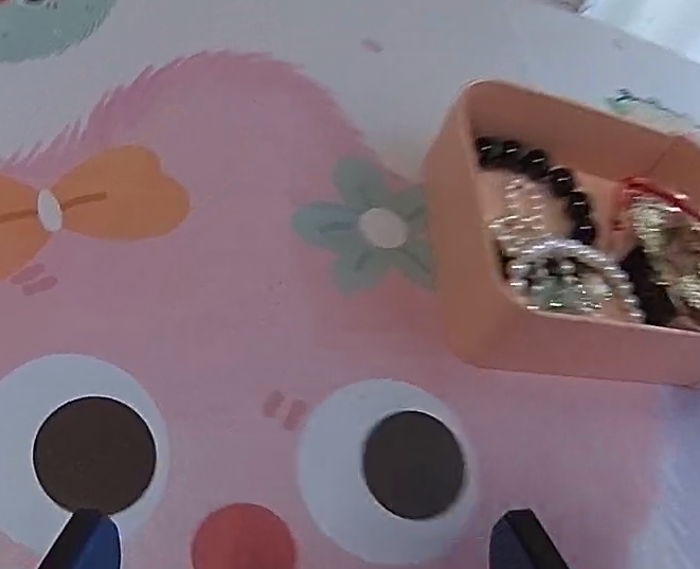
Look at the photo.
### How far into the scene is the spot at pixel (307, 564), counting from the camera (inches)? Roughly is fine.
The spot at pixel (307, 564) sits about 8 inches away.

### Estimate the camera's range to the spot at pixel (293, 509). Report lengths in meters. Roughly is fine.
Its depth is about 0.21 meters.

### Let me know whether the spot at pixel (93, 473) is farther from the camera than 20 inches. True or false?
False.

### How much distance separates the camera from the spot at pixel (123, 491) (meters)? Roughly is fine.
I'd estimate 0.19 meters.

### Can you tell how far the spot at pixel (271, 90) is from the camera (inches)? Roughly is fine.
Roughly 12 inches.

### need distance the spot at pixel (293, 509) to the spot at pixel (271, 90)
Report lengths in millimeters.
It's about 199 millimeters.

